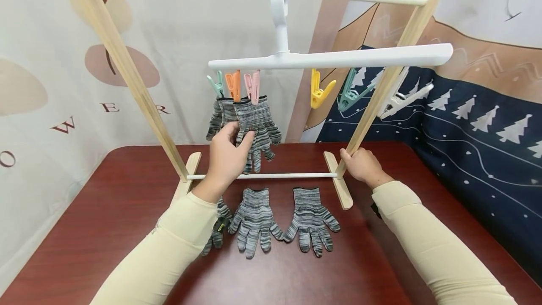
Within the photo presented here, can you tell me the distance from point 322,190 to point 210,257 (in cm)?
32.6

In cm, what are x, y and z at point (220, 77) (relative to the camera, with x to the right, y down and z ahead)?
(-11.6, -16.6, 39.9)

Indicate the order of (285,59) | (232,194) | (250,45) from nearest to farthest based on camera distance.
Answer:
(285,59)
(250,45)
(232,194)

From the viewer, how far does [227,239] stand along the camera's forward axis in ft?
1.42

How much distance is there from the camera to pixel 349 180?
0.57 meters

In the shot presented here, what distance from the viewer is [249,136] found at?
0.38m

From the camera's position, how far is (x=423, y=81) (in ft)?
1.83

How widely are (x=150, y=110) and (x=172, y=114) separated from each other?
21.0 centimetres

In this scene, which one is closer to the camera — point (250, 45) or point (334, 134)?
point (250, 45)

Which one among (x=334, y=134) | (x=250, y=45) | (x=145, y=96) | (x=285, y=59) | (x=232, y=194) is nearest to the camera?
(x=285, y=59)

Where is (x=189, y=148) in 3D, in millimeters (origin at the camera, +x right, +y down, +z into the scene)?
(-319, -16, 711)

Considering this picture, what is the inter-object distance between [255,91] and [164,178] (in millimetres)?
394

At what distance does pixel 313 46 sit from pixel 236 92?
0.23 meters

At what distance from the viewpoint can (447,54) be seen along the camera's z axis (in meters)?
0.18

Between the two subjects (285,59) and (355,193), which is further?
(355,193)

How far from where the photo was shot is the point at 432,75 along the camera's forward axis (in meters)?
0.54

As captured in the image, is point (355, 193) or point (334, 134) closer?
point (355, 193)

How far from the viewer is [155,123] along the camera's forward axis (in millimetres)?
376

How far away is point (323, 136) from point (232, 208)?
0.40 meters

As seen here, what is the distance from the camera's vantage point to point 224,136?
0.35 meters

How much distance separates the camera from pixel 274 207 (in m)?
0.51

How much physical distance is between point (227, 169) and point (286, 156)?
32.9 centimetres

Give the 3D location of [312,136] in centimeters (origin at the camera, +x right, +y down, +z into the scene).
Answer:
(11.7, -6.0, 68.5)
